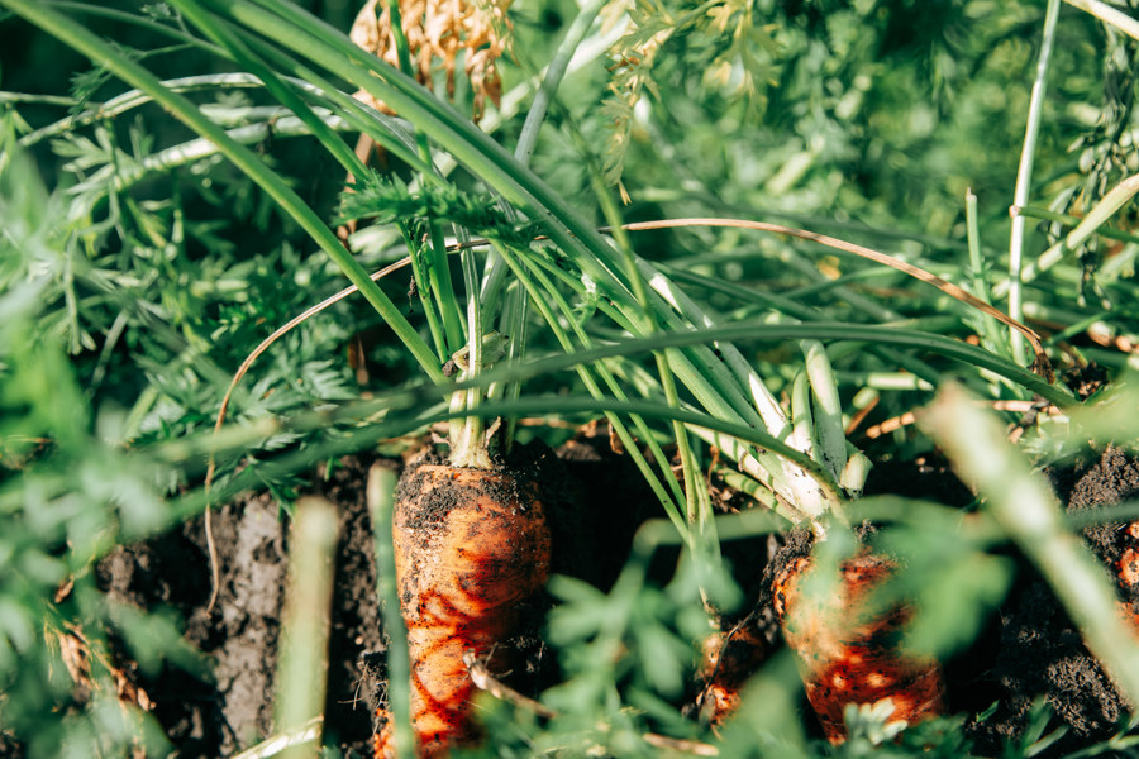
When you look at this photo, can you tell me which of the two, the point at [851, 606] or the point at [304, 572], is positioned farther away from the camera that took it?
The point at [304, 572].

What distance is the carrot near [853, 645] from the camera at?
Approximately 22.4 centimeters.

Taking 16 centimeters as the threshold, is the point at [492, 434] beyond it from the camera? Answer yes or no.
Yes.

